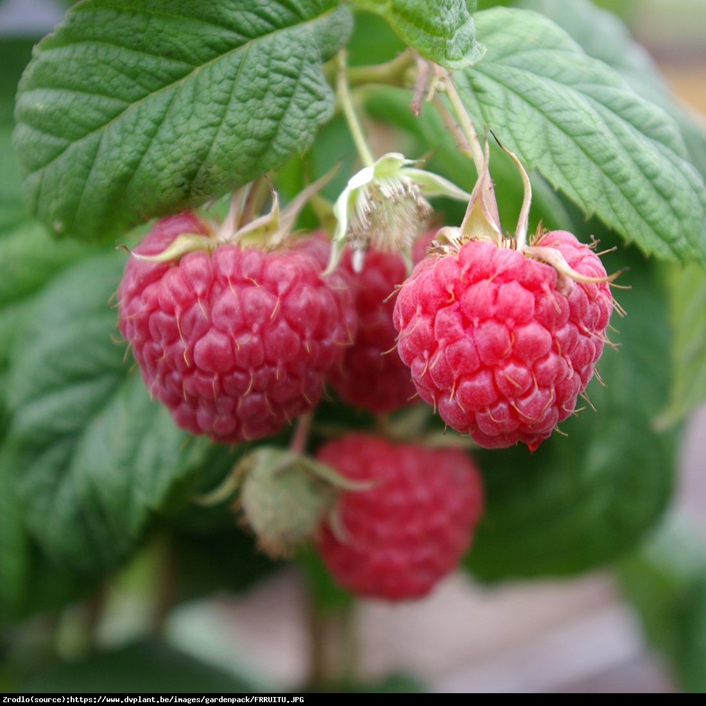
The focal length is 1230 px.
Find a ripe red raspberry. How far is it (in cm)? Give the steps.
Location: (232, 331)
Edges: (118, 297), (336, 361)
Size in the image = sqrt((336 - 118)**2 + (361 - 297)**2) = 227 px
True size ~ 2.1 cm
Distance from the camera = focal length * true size / size in the image = 1230 * 2.1 / 227 = 11.4 cm
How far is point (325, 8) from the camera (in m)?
0.113
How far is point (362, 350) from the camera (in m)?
0.128
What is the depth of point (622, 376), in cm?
15.0
